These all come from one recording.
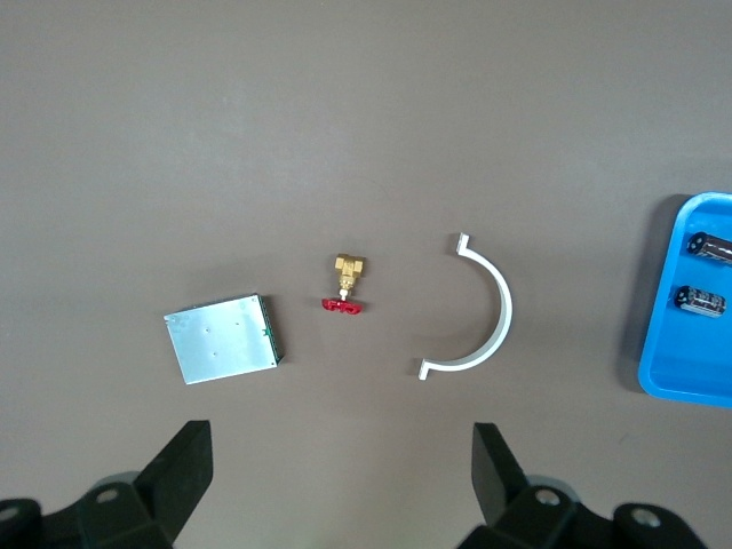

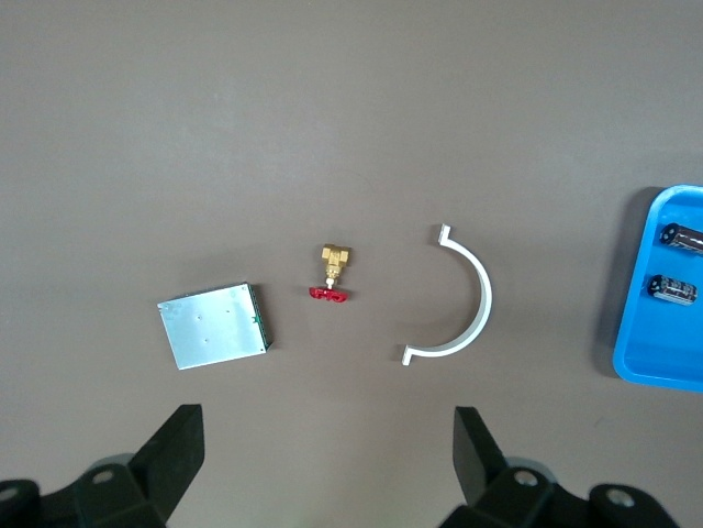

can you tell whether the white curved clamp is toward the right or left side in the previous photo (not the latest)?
right
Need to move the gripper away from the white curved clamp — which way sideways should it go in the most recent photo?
left
